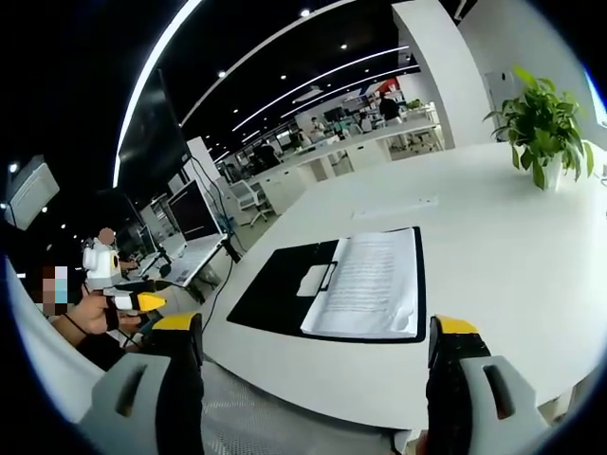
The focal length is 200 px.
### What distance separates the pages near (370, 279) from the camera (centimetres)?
39.5 centimetres.

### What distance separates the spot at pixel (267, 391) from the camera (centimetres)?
26.1 centimetres.

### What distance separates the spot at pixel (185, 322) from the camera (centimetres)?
7.9 centimetres.

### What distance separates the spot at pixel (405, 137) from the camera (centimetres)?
382.2 centimetres.

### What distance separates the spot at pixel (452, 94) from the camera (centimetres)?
162.5 centimetres.

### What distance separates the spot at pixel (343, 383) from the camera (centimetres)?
23.6 centimetres.

